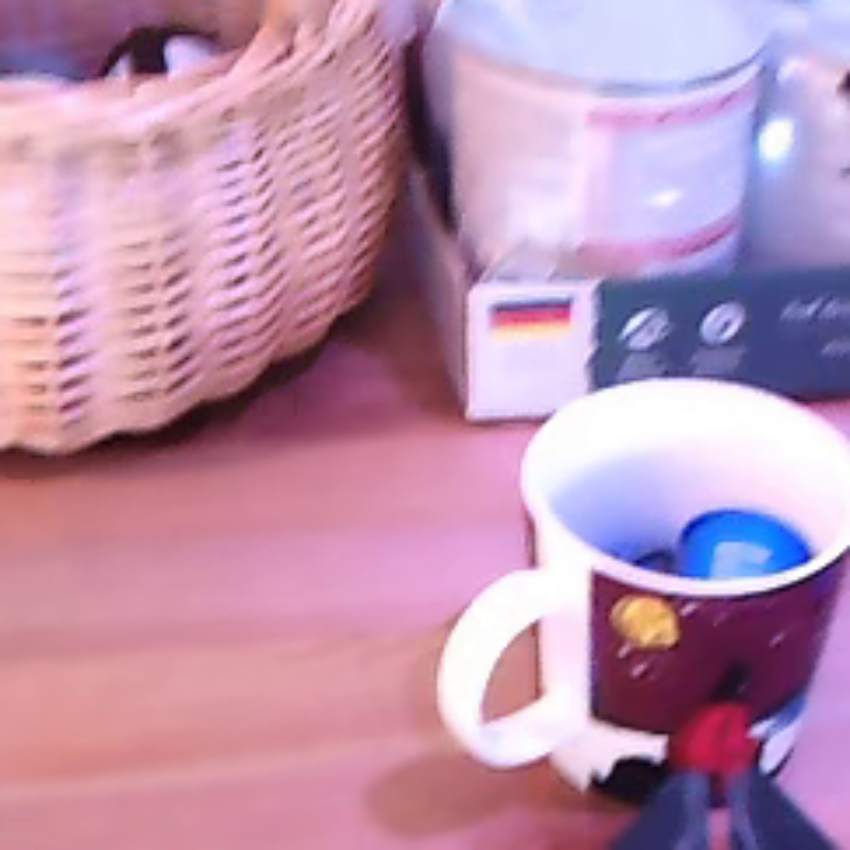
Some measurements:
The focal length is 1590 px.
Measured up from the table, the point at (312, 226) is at 6.2 cm.
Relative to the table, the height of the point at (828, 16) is 11.6 cm.
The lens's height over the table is 30.1 cm.
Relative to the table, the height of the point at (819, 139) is 8.9 cm.
